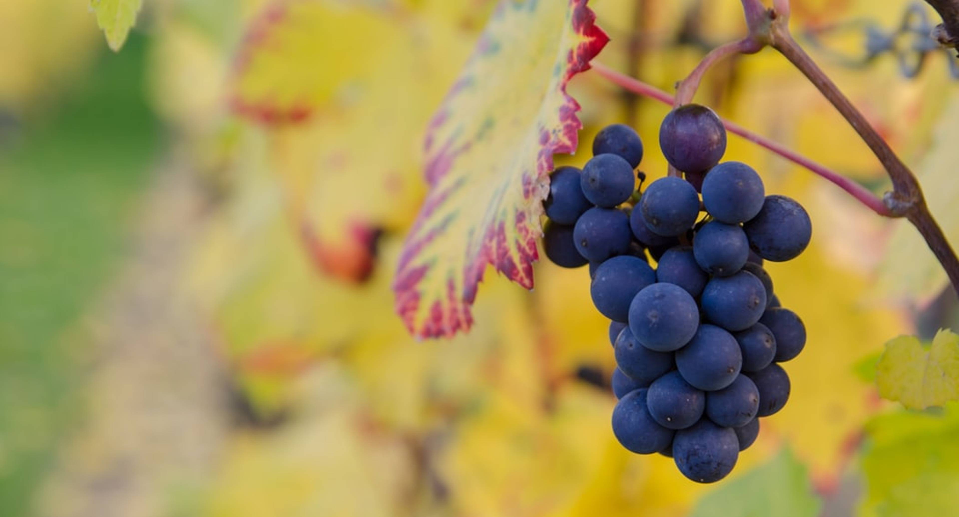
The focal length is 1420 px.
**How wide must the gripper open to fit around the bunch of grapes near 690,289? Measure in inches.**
Close to 1.8 in.

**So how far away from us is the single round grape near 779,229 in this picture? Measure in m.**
I'd estimate 0.288 m.

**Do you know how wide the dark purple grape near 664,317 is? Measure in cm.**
Somewhere near 1.4 cm.

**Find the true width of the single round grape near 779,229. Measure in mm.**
Approximately 13 mm.

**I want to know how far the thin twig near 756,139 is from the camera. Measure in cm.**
That's 32.3 cm.

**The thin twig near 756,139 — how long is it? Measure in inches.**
About 3.0 in.

